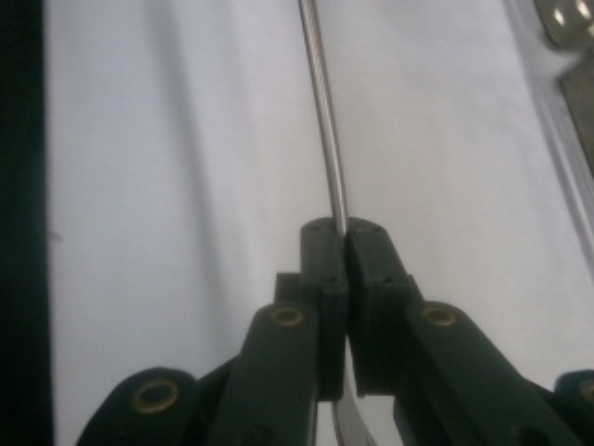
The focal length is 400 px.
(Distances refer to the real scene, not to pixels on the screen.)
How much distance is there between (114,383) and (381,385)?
0.091m

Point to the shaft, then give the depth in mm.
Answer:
[325, 112], 179 mm

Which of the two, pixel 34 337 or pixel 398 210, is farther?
pixel 398 210

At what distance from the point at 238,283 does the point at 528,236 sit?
14.6cm

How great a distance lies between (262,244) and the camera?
155mm

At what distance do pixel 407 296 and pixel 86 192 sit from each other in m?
0.117

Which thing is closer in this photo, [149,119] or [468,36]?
[149,119]

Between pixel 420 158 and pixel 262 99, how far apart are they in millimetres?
79

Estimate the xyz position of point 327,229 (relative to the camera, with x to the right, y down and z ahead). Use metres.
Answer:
(0.008, 0.002, 0.106)

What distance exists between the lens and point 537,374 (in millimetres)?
178

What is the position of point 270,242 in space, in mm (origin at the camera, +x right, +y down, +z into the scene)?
(-10, 8, 156)

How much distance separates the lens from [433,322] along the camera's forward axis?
0.229 ft

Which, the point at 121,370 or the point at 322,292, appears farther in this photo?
the point at 121,370

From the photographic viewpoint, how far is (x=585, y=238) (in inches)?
8.25

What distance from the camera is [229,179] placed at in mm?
158

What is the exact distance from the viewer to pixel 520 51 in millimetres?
235

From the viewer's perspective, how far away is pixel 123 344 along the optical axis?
13.2cm

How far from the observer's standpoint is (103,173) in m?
0.144
